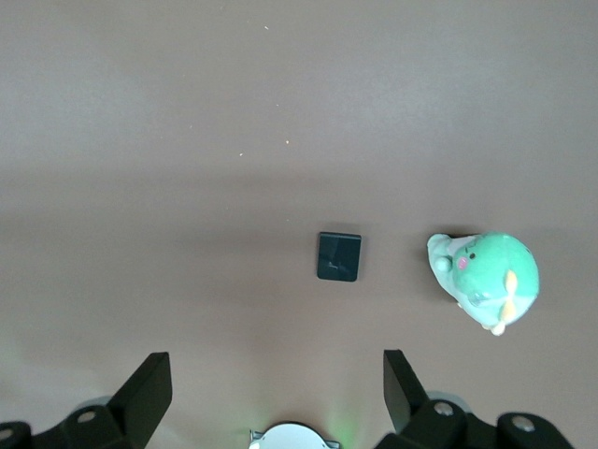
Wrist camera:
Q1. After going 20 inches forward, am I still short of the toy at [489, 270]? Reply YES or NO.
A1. NO

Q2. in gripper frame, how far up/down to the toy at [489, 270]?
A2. down by 1.1 inches

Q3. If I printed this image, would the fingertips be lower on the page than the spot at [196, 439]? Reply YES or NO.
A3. NO

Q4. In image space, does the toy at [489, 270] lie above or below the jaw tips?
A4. above

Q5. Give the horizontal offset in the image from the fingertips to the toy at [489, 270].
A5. right by 9.7 inches

